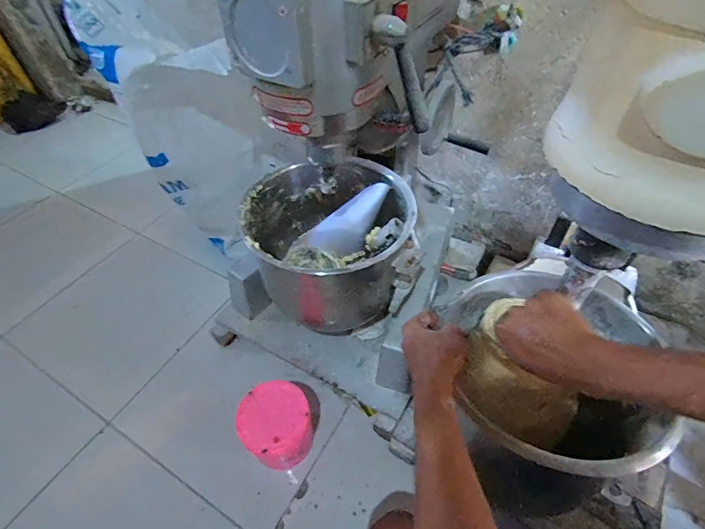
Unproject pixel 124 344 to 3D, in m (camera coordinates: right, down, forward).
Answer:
(-0.607, 0.212, 1.060)

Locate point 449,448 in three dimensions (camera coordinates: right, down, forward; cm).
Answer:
(8.5, 16.1, 35.0)

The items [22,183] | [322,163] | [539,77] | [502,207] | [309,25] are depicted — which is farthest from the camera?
[22,183]

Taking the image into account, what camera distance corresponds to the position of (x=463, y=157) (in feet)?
2.899

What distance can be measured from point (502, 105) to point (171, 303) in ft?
3.283

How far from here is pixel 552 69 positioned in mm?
688

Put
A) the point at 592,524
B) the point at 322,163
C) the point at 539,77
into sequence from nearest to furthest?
the point at 322,163
the point at 592,524
the point at 539,77

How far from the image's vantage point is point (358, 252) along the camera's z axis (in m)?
0.700

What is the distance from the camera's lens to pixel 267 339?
2.731 ft

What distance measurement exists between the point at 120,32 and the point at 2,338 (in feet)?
2.472

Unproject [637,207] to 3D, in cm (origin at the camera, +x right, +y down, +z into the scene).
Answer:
(20.7, -4.1, 28.8)

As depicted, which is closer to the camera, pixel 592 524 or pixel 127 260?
pixel 592 524

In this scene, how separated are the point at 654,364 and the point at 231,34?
509 mm

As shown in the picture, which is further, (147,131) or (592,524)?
(147,131)

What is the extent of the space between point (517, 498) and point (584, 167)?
1.915ft

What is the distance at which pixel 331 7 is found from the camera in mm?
384

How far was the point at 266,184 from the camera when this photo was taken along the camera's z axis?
0.736 m

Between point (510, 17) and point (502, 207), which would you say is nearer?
point (510, 17)

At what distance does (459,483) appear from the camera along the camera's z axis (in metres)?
0.327

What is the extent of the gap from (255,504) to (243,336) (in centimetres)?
31.3

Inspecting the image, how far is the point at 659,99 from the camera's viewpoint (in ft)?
0.787

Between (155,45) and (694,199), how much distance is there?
0.751 metres

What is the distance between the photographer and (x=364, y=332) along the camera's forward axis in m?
0.821
